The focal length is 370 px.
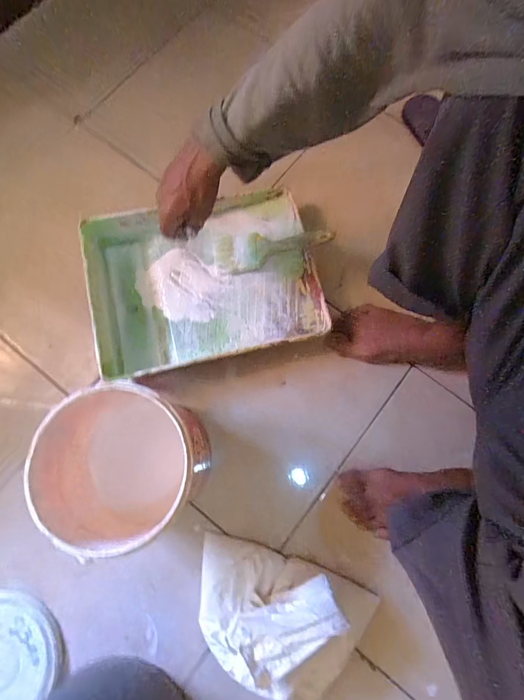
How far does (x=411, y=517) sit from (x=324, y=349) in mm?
276

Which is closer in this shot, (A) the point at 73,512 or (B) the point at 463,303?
(B) the point at 463,303

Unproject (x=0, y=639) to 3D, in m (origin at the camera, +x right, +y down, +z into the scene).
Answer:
(-0.371, 0.411, 0.520)

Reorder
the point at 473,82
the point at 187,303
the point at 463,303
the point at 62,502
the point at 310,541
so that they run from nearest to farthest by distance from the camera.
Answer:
the point at 473,82 → the point at 463,303 → the point at 62,502 → the point at 310,541 → the point at 187,303

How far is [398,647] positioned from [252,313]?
53.7 centimetres

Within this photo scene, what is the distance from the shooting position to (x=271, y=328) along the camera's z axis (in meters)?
0.591

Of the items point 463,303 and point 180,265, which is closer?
point 463,303

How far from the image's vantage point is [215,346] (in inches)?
23.28

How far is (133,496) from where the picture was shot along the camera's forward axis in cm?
53.7

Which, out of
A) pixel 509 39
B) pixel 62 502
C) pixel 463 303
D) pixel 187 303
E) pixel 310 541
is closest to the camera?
pixel 509 39

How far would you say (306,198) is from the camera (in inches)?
24.71

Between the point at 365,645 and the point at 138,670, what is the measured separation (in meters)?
0.323

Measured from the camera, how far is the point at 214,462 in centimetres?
58.3

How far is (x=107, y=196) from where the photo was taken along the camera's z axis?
0.766 meters

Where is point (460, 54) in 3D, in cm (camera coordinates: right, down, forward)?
(16.6, -24.7, 30.6)

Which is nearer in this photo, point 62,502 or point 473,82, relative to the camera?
point 473,82

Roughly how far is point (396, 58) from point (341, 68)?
4.3cm

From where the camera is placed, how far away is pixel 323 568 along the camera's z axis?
21.31 inches

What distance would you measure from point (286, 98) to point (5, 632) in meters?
0.762

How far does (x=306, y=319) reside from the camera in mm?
592

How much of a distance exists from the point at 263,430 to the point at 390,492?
0.700ft

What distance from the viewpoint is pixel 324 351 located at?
612mm

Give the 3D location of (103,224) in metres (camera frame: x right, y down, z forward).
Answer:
(-0.259, -0.204, 0.597)
